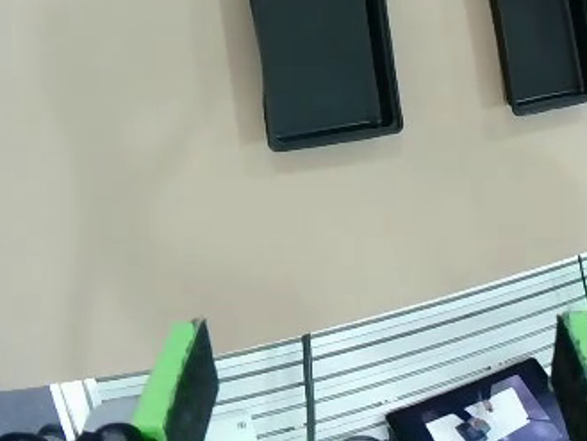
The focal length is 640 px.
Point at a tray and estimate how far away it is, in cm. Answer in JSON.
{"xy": [318, 6], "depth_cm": 64.0}
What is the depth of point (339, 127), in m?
0.648
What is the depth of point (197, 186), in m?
0.596
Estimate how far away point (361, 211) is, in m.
0.659
